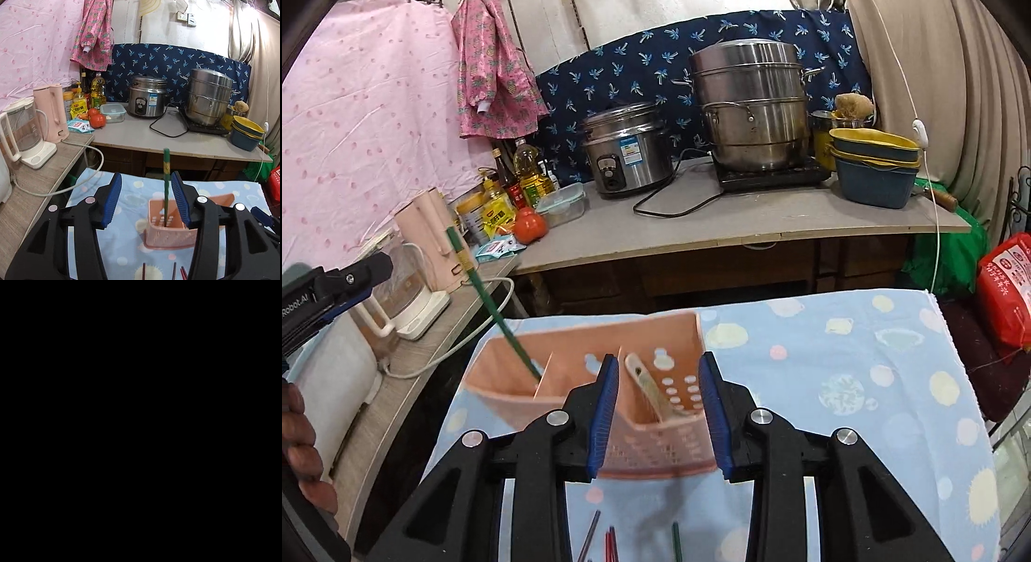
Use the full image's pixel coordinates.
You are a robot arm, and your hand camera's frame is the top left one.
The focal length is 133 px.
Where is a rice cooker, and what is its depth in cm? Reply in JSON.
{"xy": [147, 100], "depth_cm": 76.2}
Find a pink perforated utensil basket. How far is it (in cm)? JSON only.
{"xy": [169, 235], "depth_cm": 19.0}
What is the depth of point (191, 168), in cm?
74.6
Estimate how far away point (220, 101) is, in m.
0.63
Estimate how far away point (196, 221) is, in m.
0.06
